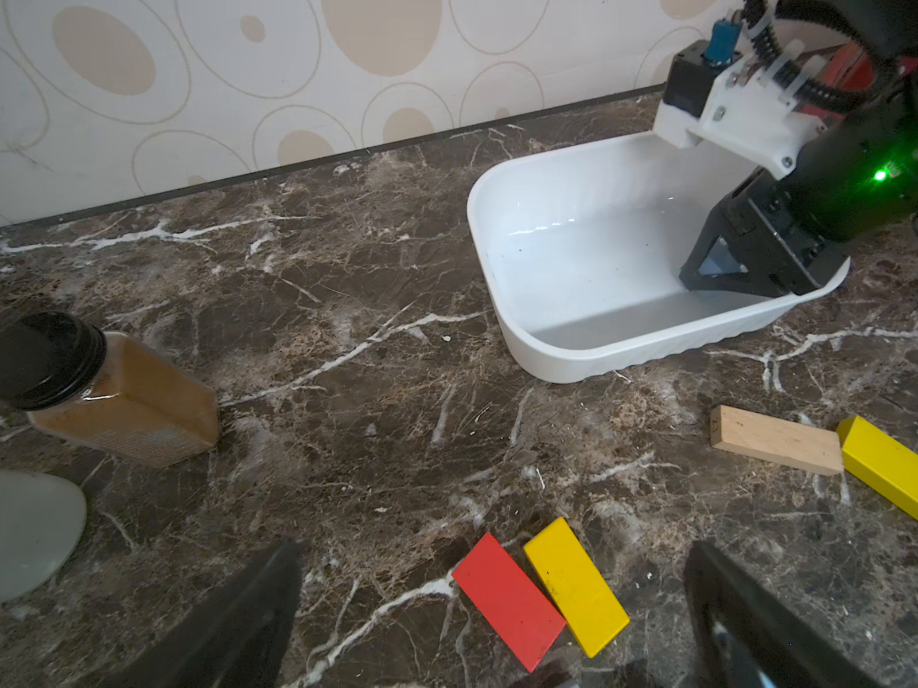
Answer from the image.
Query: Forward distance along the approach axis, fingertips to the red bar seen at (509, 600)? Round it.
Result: 6 cm
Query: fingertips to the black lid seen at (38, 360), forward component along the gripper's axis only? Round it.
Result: 9 cm
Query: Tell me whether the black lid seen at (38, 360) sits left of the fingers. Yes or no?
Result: Yes
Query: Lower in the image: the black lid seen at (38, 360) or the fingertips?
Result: The fingertips
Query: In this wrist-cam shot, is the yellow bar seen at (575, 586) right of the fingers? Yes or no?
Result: Yes
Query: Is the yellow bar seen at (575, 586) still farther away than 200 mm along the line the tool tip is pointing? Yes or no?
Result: No
